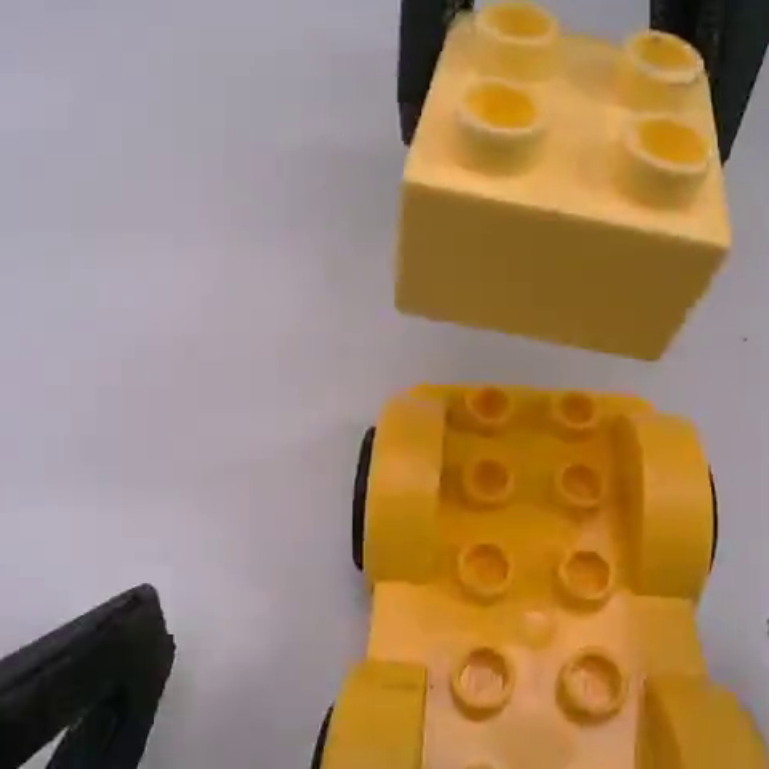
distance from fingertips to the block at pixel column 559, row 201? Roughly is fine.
6 centimeters
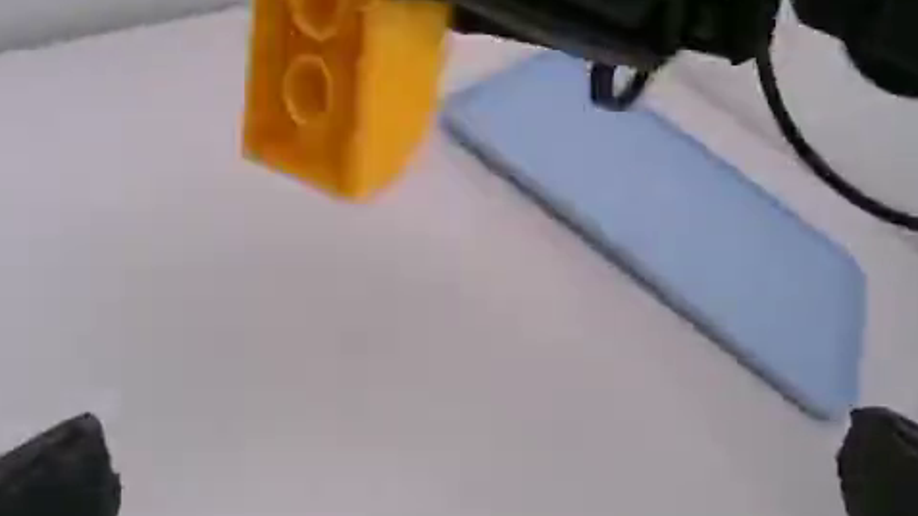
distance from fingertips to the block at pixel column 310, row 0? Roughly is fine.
7 centimeters
